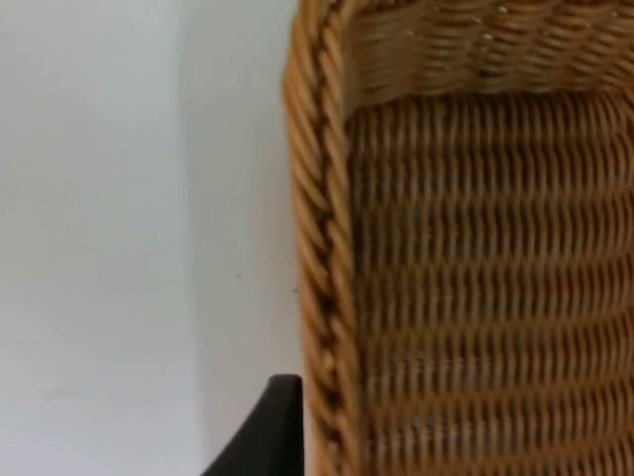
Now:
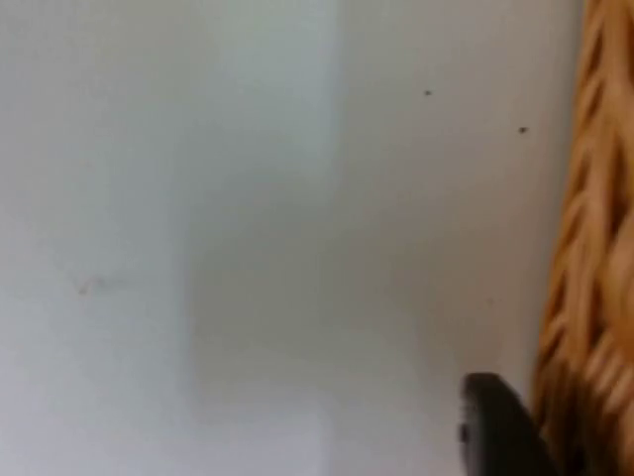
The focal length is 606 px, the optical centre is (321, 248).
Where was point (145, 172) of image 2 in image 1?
[91, 322]
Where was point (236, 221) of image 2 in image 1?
[143, 346]
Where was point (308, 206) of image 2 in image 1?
[185, 334]
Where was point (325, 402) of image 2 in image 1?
[203, 455]
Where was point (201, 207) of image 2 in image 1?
[123, 340]
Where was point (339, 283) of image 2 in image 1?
[206, 378]
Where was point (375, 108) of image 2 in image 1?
[220, 278]
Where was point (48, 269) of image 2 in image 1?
[35, 381]
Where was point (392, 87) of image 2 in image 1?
[228, 267]
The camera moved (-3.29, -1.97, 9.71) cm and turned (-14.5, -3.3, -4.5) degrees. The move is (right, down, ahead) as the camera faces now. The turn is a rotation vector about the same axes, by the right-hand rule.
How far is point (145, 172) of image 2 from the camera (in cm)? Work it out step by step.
In image 1: (91, 322)
Lens distortion: small
With the camera's turn undone = (91, 322) rotated by (14.5, 3.3, 4.5) degrees = (130, 151)
Parallax in y = 151 - 172 = -21 px
Pixels from centre = 151 - 248 = -97 px
Depth = (focal length * move down - pixels from centre * move ahead) / parallax = (606 * (-1.97) - (-97) * 9.71) / (-21) = (-1193.82 - (-941.87)) / (-21) = -251.95 / (-21) = 12.0 cm
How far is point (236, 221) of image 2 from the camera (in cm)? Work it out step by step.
In image 1: (143, 346)
Lens distortion: small
With the camera's turn undone = (143, 346) rotated by (14.5, 3.3, 4.5) degrees = (180, 179)
Parallax in x = 180 - 236 = -56 px
Pixels from centre = 180 - 321 = -141 px
Depth = (focal length * move right - pixels from centre * move ahead) / parallax = (606 * (-3.29) - (-141) * 9.71) / (-56) = (-1993.74 - (-1369.11)) / (-56) = -624.63 / (-56) = 11.2 cm
